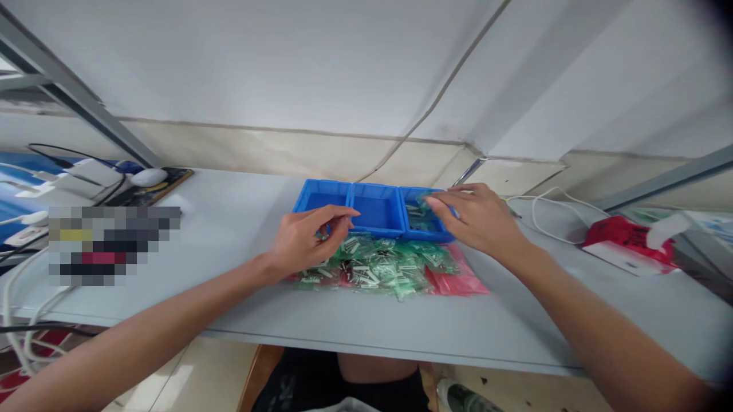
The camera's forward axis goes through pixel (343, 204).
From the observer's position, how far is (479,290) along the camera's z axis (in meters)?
0.265

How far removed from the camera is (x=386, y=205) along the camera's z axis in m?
0.413

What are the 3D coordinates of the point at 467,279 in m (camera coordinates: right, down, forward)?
(0.188, 0.150, 0.273)

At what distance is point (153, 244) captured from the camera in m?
0.361

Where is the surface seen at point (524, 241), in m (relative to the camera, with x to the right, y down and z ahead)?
(0.217, 0.059, 0.215)

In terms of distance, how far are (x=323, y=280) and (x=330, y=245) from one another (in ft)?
0.331

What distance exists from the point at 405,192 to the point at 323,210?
10.48 inches

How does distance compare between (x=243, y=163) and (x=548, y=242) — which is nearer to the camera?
(x=548, y=242)

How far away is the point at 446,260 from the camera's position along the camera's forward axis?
0.950 feet

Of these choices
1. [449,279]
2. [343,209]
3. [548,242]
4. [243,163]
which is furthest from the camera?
[243,163]

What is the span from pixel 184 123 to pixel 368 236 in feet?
1.862

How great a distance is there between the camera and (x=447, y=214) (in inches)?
10.05

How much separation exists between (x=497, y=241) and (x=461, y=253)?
115 millimetres

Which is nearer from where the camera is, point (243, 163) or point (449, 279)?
point (449, 279)

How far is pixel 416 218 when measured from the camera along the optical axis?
37.2cm

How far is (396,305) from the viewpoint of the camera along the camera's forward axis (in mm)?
245

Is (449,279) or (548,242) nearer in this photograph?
(449,279)

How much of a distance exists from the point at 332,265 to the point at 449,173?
43.8 cm

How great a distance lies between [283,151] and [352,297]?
456 millimetres

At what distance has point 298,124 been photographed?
0.428 m

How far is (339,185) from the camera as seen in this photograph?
38.9cm

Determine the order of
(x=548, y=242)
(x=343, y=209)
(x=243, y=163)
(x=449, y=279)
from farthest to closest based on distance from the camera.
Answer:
1. (x=243, y=163)
2. (x=548, y=242)
3. (x=449, y=279)
4. (x=343, y=209)

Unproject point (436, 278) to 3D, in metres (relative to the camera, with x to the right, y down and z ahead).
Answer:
(0.138, 0.144, 0.265)
